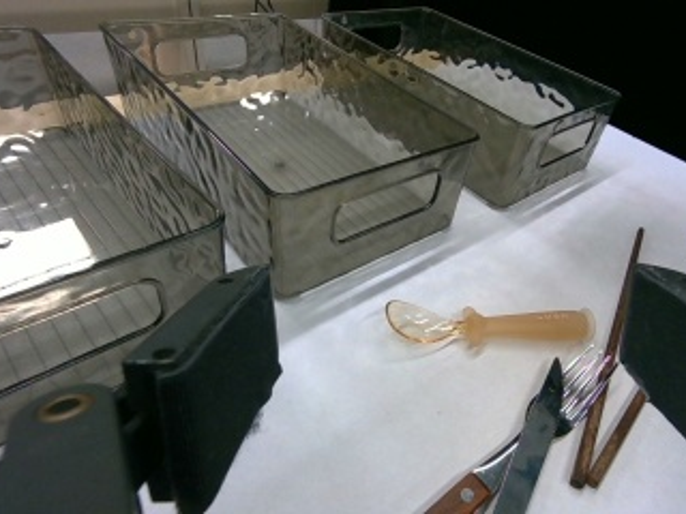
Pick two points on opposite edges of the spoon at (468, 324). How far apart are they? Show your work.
Actual size ≈ 12.4 cm
Opposite edges: (388, 321), (591, 330)
Apparent size = √((591 − 388)² + (330 − 321)²) = 203 px
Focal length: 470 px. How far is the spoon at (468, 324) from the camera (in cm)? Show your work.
Depth = focal length × actual size / apparent size = 470 × 12.4 / 203 = 28.7 cm
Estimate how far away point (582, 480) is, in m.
0.22
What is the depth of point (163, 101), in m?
0.30
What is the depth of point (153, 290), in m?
0.26
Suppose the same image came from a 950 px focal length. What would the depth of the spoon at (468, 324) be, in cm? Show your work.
Depth = focal length × actual size / apparent size = 950 × 12.4 / 203 = 58.0 cm
